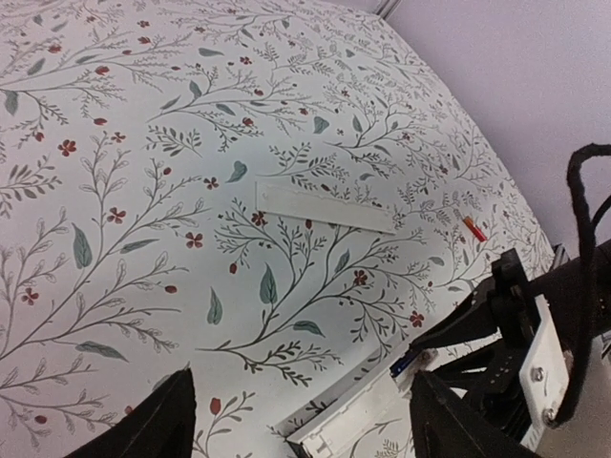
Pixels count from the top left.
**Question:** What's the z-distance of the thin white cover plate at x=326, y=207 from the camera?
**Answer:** Somewhere near 0.30 m.

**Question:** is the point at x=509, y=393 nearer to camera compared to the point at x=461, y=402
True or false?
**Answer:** false

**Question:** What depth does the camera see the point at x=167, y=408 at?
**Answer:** The camera is 0.07 m from the point at x=167, y=408.

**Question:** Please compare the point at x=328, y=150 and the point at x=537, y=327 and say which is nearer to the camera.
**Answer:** the point at x=537, y=327

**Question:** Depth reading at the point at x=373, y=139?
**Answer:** The depth is 0.40 m.

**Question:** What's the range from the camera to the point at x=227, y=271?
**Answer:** Maybe 0.23 m.

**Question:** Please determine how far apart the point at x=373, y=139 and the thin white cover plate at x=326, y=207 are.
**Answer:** ~0.15 m

